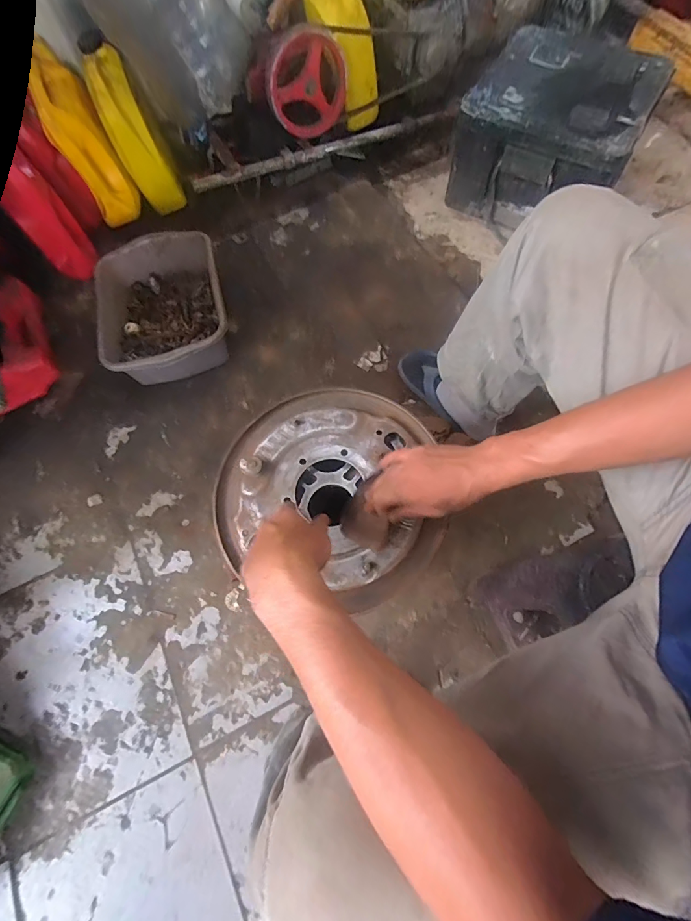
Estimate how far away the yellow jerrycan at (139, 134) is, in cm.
102.7
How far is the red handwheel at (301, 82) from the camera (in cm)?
93.5
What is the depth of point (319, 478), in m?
0.540
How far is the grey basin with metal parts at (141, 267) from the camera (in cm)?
94.3
